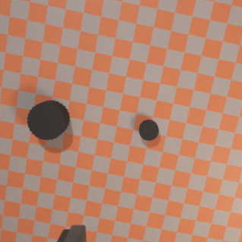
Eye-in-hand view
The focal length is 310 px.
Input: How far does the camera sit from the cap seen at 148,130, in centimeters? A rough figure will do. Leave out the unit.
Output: 40
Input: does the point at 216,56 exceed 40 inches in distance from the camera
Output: no
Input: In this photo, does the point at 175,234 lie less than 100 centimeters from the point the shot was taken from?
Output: yes
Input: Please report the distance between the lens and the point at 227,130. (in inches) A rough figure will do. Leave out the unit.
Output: 16
